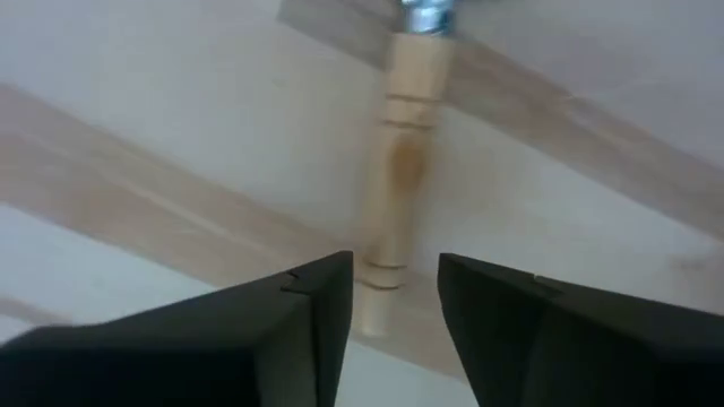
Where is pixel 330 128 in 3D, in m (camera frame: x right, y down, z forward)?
(-0.009, -0.023, 0.107)

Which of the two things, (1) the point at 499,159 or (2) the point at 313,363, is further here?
(1) the point at 499,159

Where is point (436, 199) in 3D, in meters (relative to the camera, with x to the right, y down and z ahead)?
(0.023, -0.002, 0.114)

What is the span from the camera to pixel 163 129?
0.11 meters

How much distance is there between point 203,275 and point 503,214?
0.10 m

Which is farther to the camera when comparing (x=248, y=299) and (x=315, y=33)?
(x=315, y=33)

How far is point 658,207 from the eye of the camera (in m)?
0.11

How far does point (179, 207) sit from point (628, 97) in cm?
13.8

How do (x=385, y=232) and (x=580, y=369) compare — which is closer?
(x=580, y=369)

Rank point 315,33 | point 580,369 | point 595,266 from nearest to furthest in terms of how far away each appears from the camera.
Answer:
point 580,369, point 315,33, point 595,266

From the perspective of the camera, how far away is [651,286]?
12.3 centimetres

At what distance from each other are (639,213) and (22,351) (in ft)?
0.47

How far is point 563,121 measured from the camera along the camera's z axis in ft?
0.35

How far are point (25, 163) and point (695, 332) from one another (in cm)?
16.2

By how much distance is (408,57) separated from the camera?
0.10 metres

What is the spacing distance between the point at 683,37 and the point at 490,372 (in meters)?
0.10

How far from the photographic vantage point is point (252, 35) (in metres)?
0.10

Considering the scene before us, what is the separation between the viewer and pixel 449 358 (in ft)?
0.44

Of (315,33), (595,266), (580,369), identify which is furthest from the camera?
(595,266)

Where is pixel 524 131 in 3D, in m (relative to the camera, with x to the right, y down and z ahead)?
(0.047, -0.022, 0.107)

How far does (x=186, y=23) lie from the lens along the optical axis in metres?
0.10

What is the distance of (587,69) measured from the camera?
0.10 metres

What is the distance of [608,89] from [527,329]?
79 millimetres
